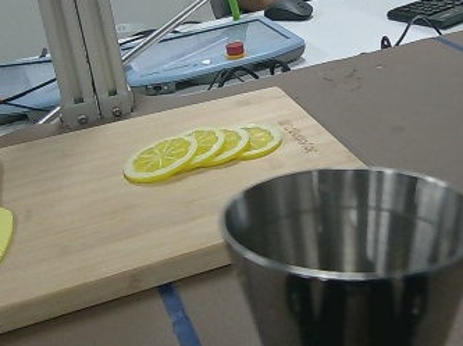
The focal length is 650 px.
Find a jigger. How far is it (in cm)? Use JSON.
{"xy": [355, 260], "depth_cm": 14.3}
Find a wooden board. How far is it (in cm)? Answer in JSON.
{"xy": [98, 236], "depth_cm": 41.4}
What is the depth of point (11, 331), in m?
0.363
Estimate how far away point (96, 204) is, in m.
0.452
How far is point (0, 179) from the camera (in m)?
0.500
